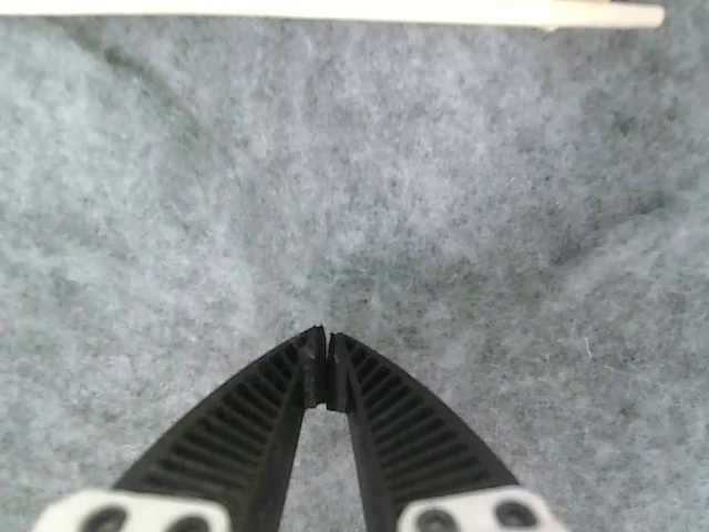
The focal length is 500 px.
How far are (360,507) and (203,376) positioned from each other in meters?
0.06

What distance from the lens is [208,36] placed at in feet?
0.36

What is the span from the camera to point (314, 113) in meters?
0.12

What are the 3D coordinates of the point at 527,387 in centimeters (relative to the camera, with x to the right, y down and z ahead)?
(4.4, 3.2, 13.5)

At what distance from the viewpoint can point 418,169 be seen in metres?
0.12

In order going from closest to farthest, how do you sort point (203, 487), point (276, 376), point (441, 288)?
point (203, 487)
point (276, 376)
point (441, 288)

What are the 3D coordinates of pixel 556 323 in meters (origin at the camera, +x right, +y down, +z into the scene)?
(0.050, 0.015, 0.131)

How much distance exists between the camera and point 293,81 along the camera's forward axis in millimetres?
113

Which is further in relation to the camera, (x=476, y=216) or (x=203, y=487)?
(x=476, y=216)

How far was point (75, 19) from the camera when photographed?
10.6cm

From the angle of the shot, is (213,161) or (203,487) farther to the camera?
(213,161)

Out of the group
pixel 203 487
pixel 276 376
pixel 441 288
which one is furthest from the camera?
pixel 441 288

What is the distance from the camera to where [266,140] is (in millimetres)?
115

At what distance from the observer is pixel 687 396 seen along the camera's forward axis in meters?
0.14

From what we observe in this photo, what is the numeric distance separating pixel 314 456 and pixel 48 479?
0.07m

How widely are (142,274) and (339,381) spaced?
0.178 feet

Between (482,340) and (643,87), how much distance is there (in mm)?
72

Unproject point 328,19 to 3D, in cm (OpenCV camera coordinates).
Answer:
(-0.8, -5.4, 11.0)

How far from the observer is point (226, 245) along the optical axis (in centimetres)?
12.0

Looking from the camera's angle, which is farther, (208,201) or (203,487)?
(208,201)

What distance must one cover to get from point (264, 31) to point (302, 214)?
41mm

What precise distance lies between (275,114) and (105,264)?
0.05 meters

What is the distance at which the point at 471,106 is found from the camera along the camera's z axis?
0.12 m
